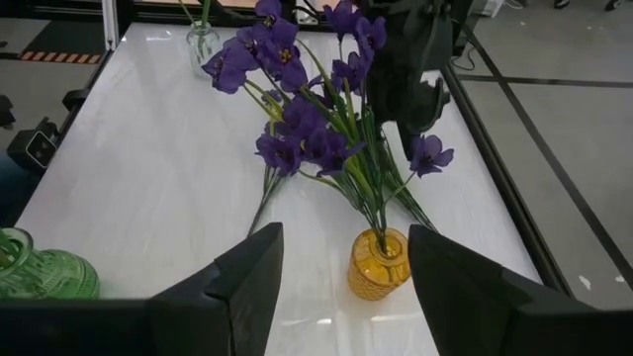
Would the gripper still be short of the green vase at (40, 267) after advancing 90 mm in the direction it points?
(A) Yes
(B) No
A
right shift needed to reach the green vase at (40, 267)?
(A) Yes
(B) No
B
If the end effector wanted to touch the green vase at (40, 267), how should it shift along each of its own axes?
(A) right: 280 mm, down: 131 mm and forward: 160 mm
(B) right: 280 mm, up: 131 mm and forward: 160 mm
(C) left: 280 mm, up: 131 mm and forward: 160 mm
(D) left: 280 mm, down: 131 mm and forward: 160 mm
D
